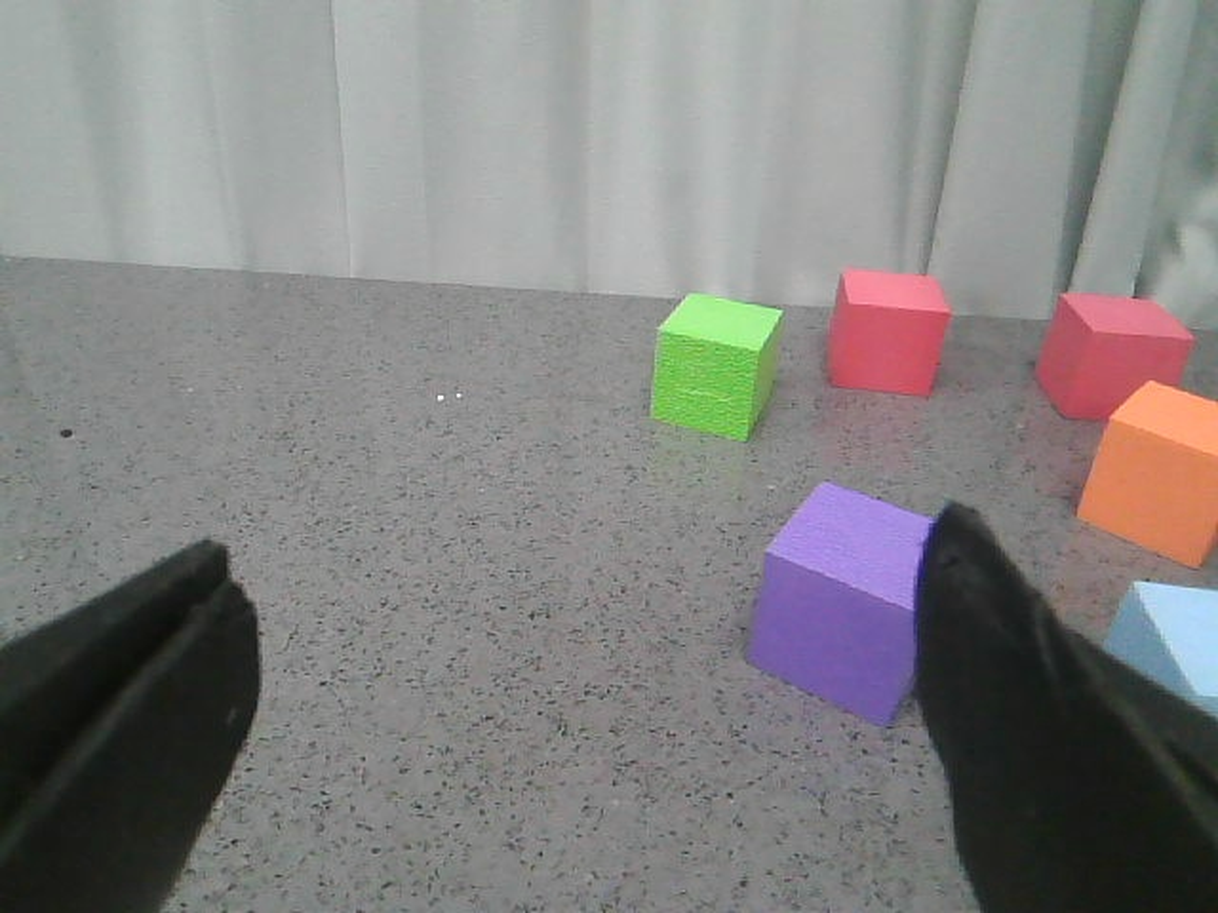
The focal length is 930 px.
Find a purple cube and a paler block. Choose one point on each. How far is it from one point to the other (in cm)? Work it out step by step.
Purple cube: pixel (834, 603), depth ≈ 35.0 cm
Paler block: pixel (716, 347), depth ≈ 52.2 cm
Offset in the image plane ≈ 11.1 cm
Depth offset = 52.2 − 35.0 = 17.2 cm
Distance = √(offset in the image plane² + depth offset²) = √(11.1² + 17.2²) = 20.5 cm
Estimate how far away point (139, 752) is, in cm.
7.8
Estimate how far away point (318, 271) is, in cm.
73.2
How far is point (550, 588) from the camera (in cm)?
42.4
